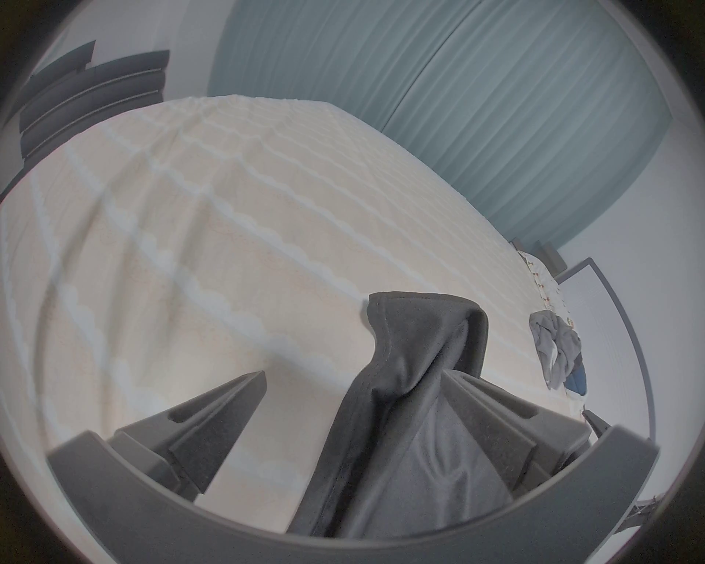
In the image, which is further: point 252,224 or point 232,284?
point 252,224

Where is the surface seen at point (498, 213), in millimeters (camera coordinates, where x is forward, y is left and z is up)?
(1154, -1093, 505)

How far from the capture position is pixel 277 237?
16.5 cm

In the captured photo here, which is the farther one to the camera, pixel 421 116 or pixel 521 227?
pixel 521 227

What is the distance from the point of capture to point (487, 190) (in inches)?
42.50

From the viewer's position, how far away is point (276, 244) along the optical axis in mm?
161

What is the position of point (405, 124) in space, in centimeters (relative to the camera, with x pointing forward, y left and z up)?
(97.3, -34.4, 100.0)

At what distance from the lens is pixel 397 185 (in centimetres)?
40.3

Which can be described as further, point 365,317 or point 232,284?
point 365,317

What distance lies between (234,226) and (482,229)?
860 mm

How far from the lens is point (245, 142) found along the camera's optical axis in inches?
8.86

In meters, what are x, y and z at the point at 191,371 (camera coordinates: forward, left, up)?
(0.084, 0.094, -0.053)

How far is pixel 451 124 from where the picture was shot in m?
0.89

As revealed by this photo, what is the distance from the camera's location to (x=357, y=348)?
0.482ft

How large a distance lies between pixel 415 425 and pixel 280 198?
241 millimetres

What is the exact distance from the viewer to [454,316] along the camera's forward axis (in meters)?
0.13

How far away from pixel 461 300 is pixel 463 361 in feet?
0.16

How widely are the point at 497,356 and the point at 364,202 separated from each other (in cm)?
32.1

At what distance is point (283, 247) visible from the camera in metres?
0.16

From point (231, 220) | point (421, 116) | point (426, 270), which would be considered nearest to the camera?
point (231, 220)

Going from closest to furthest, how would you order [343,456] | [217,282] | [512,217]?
1. [343,456]
2. [217,282]
3. [512,217]

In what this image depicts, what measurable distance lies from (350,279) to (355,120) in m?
0.95

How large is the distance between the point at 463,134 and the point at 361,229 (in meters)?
1.29
